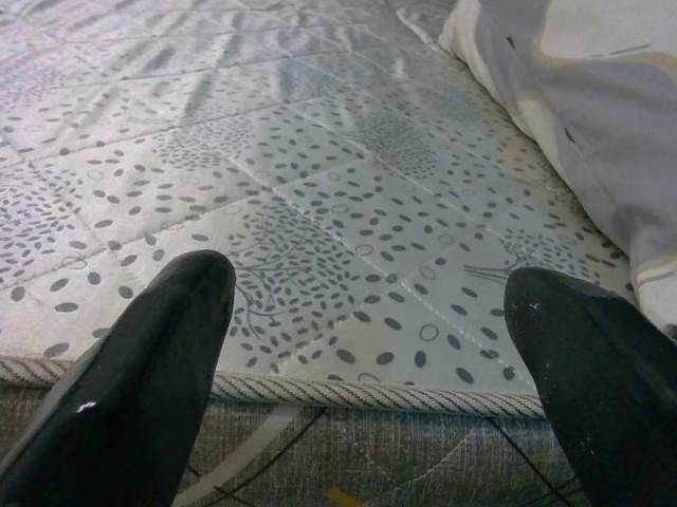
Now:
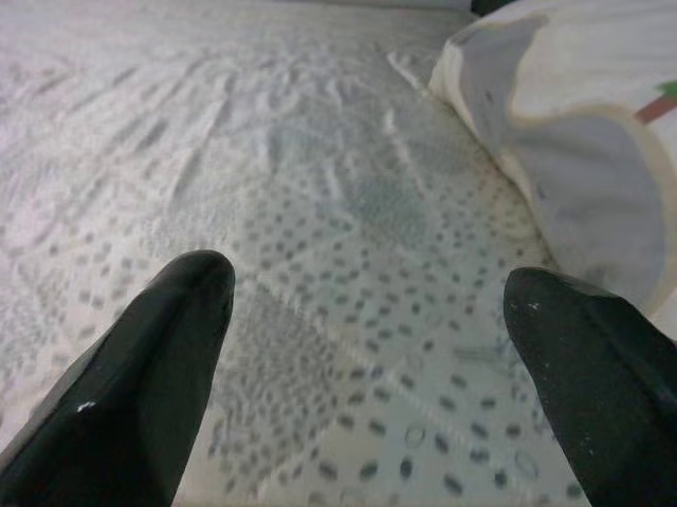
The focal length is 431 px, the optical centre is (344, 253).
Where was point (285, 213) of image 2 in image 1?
[298, 138]
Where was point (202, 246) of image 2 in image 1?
[216, 160]
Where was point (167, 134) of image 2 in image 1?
[175, 59]
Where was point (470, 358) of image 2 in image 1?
[480, 275]
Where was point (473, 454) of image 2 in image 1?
[483, 352]
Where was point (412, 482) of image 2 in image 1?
[426, 370]
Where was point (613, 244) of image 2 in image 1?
[626, 173]
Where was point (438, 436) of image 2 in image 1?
[451, 336]
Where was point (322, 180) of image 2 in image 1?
[334, 113]
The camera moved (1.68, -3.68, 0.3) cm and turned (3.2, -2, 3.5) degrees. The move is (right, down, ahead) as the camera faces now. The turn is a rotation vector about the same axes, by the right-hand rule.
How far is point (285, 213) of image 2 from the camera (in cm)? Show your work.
Match in image 1: (298, 138)
Lens distortion: small
Without the rotation = (298, 138) rotated by (-3.2, 2, -3.5) degrees = (308, 166)
Disparity in y = 166 - 213 = -47 px
Pixels from centre = 166 - 253 = -87 px
Depth = (focal length * move down - pixels from centre * move ahead) / disparity = (431 * (-3.68) - (-87) * 0.3) / (-47) = (-1586.08 - (-26.1)) / (-47) = -1559.98 / (-47) = 33.2 cm
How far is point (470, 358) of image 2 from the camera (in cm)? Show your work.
Match in image 1: (480, 275)
Lens distortion: small
Without the rotation = (480, 275) rotated by (-3.2, 2, -3.5) degrees = (499, 291)
Disparity in y = 291 - 358 = -67 px
Pixels from centre = 291 - 253 = 38 px
Depth = (focal length * move down - pixels from centre * move ahead) / disparity = (431 * (-3.68) - 38 * 0.3) / (-67) = (-1586.08 - 11.4) / (-67) = -1597.48 / (-67) = 23.8 cm
